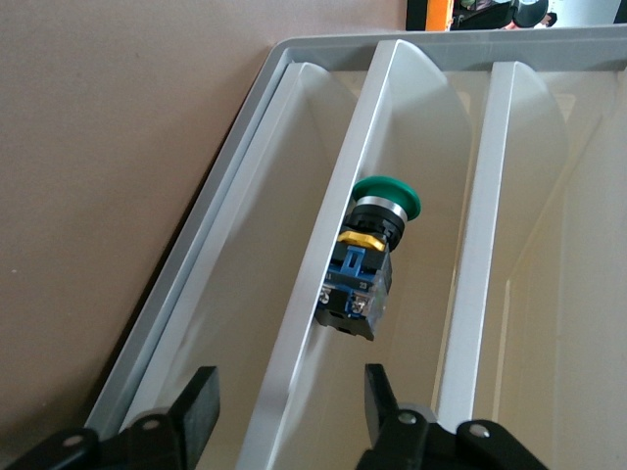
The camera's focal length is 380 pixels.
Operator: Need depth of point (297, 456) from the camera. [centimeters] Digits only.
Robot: 18.1
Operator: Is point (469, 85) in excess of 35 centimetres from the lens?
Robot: no
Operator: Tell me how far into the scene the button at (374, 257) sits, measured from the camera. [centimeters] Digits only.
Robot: 17.2
